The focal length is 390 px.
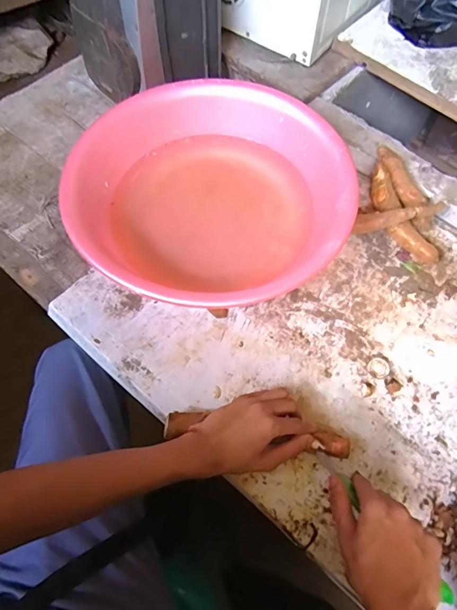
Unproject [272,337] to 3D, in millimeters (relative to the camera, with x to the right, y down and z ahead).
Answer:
(65, 48, 583)

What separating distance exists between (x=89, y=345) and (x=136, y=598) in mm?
319

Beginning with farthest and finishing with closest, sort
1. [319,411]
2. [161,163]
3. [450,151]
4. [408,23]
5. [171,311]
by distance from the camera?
[450,151]
[408,23]
[161,163]
[171,311]
[319,411]

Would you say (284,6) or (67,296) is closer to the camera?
(67,296)

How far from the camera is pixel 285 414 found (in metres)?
0.468

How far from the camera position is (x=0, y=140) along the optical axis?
0.775 m

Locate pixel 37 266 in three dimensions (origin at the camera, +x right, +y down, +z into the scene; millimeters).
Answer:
(-310, -63, 641)

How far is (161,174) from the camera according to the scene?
0.694m

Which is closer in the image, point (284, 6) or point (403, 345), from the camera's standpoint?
point (403, 345)

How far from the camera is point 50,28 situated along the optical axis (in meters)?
1.898

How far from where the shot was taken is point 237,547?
0.893 metres

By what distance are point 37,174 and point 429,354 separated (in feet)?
2.426

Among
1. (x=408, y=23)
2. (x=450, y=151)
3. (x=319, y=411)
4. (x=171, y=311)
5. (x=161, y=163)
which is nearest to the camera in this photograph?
(x=319, y=411)

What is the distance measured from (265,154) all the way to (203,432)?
48.1 cm

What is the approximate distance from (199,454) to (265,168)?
1.587 ft

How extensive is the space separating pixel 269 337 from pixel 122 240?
0.882 feet

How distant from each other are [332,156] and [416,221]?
0.186m

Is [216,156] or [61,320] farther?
[216,156]

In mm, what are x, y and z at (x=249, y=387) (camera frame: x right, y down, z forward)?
(29, 115, 549)

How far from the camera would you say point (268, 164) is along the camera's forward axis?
2.257ft

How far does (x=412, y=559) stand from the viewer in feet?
1.190

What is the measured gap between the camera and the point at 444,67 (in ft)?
2.573

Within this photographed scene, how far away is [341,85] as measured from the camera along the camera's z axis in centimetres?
81.9
